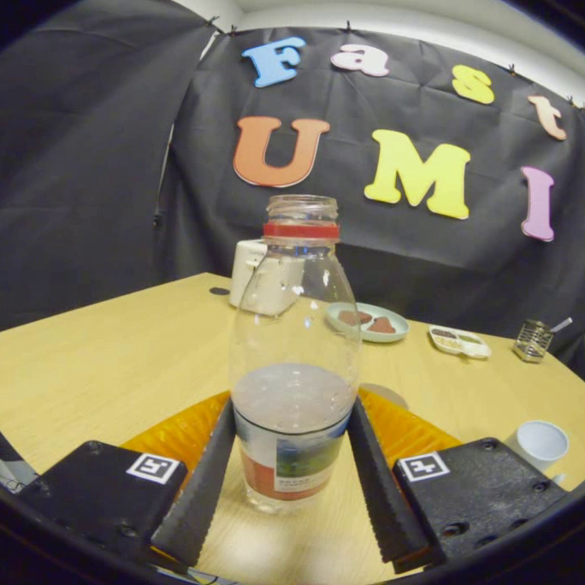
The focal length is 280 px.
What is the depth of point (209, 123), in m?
0.780
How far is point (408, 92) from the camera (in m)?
0.689
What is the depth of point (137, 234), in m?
0.826
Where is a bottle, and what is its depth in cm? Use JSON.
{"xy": [292, 351], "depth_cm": 10.2}
